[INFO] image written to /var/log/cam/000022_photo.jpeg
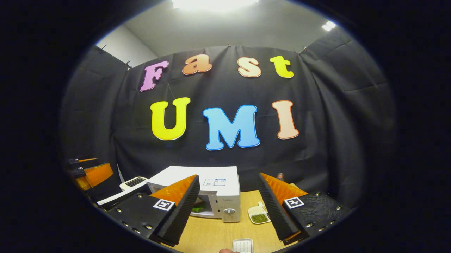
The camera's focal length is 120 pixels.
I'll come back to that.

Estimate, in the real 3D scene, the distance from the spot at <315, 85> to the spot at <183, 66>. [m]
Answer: about 1.071 m
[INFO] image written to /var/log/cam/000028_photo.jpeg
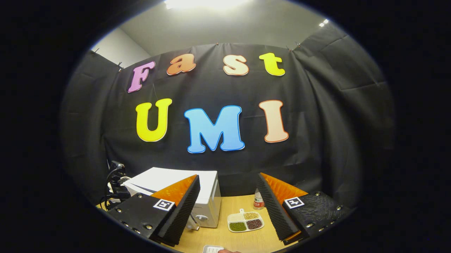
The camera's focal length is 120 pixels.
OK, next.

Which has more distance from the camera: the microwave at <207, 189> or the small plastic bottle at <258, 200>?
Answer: the small plastic bottle
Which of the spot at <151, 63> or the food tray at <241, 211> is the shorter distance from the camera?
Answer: the food tray at <241, 211>
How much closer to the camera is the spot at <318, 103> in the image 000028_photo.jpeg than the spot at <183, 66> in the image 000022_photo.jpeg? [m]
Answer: 0.115 m
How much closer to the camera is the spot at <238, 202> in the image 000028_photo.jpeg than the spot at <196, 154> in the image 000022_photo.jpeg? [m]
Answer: 0.165 m
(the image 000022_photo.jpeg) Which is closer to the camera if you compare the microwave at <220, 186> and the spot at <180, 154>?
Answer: the microwave at <220, 186>
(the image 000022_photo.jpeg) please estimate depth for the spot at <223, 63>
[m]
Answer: about 0.696 m
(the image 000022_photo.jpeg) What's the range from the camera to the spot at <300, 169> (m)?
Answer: about 0.631 m
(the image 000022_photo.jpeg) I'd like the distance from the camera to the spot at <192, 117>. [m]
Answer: about 0.678 m
